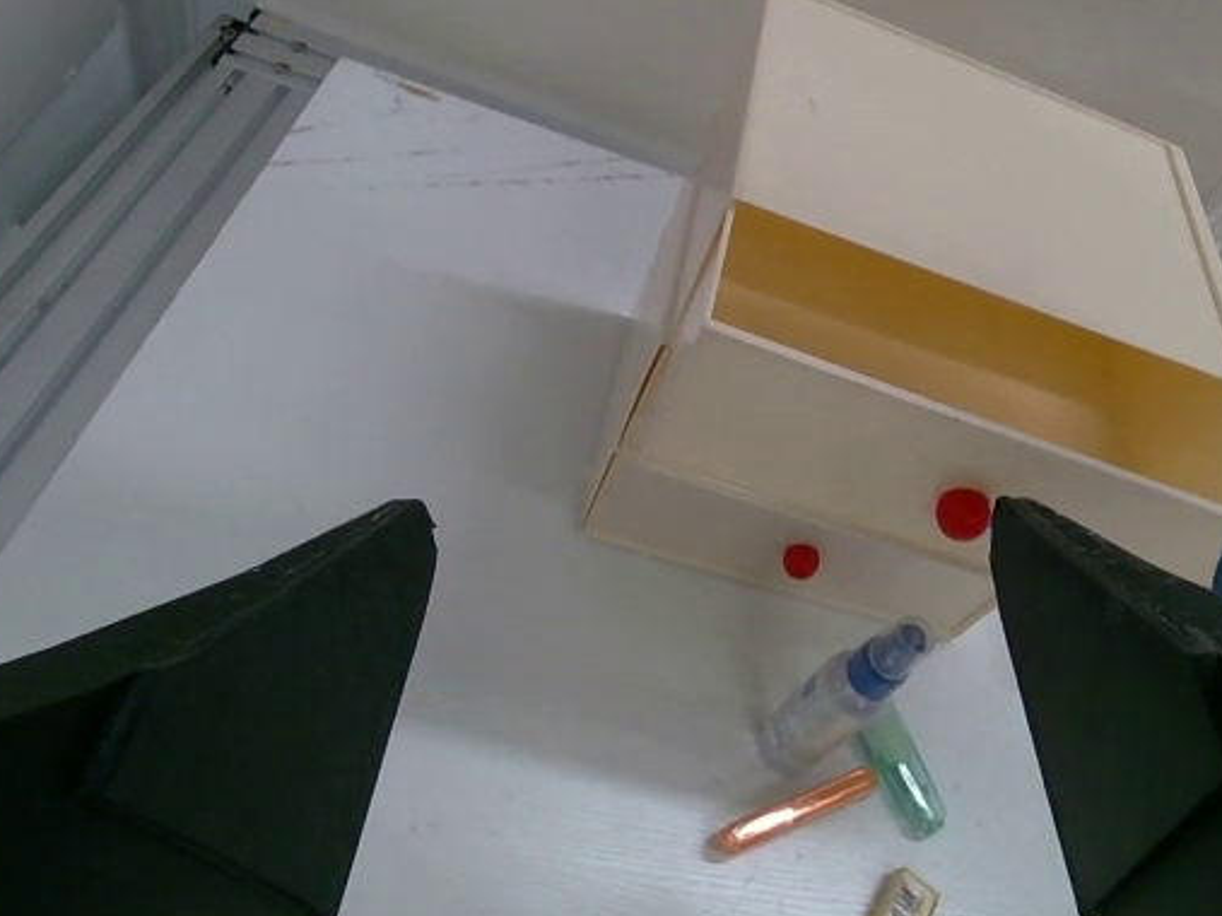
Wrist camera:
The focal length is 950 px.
Viewing this photo on a small screen that starts at the top and scrolls down, which of the small spray bottle at (832, 707) or the small yellowish tag at (900, 914) comes into view first?

the small spray bottle

Should a planner that only sees the left half of the picture be able to grasp the green tube at (900, 772)?

no

